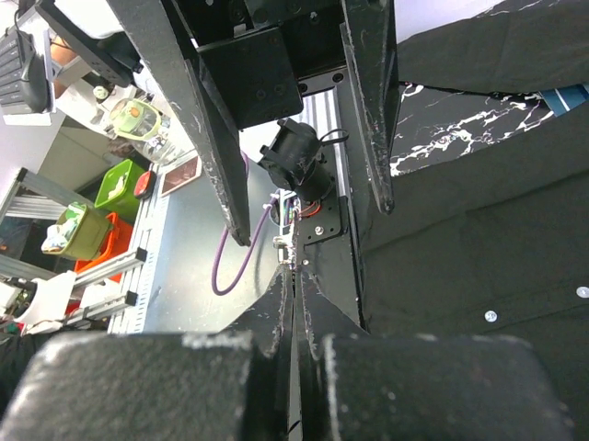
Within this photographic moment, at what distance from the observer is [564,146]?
1.399ft

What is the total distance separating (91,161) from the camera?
2923 mm

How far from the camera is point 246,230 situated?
0.165 metres

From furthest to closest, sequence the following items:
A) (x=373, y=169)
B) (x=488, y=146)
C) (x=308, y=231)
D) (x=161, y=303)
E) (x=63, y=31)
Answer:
(x=161, y=303) → (x=308, y=231) → (x=488, y=146) → (x=63, y=31) → (x=373, y=169)

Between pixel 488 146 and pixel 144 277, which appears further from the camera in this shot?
pixel 144 277

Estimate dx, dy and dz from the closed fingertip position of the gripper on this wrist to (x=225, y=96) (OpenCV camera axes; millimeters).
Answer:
(-36, -86, 39)

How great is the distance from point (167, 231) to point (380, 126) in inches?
30.37

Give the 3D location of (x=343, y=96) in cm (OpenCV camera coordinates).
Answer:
(9.0, -25.5, 71.2)

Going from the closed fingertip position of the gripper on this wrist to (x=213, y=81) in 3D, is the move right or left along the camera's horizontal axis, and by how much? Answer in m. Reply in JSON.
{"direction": "left", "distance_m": 0.040}

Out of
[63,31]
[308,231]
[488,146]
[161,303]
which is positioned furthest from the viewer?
[161,303]

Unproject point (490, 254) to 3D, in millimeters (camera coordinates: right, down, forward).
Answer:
(225, 36, 418)

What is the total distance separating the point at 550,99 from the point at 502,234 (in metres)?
0.203

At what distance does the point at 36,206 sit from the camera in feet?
7.267

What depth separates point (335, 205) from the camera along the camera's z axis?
1.887 ft

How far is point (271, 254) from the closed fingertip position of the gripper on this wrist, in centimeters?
47.2

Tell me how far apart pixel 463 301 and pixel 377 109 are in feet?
1.134

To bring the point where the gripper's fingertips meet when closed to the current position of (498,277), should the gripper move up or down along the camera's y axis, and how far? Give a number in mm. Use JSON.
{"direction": "down", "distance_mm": 40}

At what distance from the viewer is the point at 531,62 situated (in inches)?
19.85

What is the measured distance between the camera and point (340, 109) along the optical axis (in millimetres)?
703

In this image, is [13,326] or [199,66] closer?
[199,66]

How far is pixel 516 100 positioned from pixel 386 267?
0.295 metres

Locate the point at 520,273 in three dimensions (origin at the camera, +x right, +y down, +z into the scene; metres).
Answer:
(0.245, 0.054, 0.394)

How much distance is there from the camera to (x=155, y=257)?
80.6cm

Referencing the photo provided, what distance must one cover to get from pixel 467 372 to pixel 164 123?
1.004 metres

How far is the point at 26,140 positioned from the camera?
6.802ft

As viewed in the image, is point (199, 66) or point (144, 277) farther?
point (144, 277)

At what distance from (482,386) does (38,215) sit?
2.733 metres
